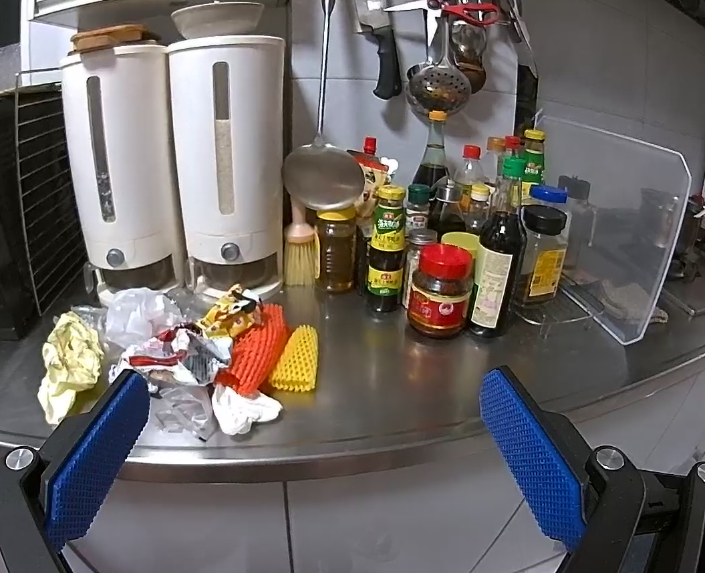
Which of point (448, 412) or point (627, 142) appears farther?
point (627, 142)

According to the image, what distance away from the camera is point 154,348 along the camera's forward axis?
39.0 cm

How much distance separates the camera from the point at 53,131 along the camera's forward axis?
509 mm

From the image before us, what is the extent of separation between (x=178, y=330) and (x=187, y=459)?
0.421ft

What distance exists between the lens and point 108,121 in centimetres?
43.7

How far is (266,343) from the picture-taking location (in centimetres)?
45.0

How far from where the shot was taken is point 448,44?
0.597 m

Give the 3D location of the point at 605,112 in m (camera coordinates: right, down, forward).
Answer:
(0.711, -0.456, 0.900)

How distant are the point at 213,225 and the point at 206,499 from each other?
36.5 cm

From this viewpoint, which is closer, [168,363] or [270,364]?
[168,363]

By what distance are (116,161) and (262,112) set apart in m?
0.210

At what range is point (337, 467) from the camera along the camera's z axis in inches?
15.04

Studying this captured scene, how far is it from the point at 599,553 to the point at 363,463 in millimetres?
366

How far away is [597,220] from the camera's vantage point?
612mm

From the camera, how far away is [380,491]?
0.463 m

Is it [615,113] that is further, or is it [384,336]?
[615,113]

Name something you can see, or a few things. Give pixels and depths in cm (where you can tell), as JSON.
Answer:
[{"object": "clear splash guard", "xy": [627, 235]}, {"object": "white tissue", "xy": [241, 409], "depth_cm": 38.9}]

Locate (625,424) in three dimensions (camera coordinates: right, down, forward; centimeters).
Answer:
(41.4, 21.2, 49.5)
